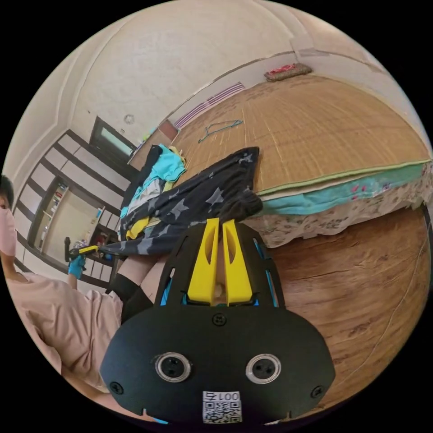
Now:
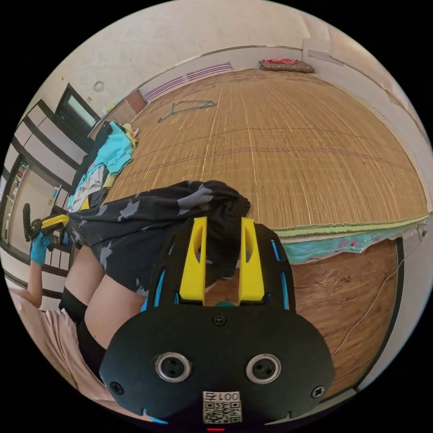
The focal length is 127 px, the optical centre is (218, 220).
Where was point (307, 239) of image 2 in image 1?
[324, 187]
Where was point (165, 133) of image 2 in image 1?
[209, 148]
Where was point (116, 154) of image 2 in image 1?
[169, 168]
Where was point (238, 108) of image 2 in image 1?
[260, 121]
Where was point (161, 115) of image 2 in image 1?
[199, 137]
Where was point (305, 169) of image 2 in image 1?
[312, 148]
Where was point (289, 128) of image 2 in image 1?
[299, 126]
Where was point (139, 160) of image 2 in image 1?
[193, 169]
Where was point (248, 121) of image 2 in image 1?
[269, 128]
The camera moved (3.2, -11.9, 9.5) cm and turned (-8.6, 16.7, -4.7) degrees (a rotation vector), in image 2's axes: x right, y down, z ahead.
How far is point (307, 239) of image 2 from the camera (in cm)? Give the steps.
Same point in image 1: (324, 187)
Lens distortion: too large to triangulate
Estimated depth ~ 16.1 cm
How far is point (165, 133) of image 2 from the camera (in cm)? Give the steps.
Same point in image 1: (209, 148)
Lens distortion: too large to triangulate
Estimated depth ~ 39.4 cm
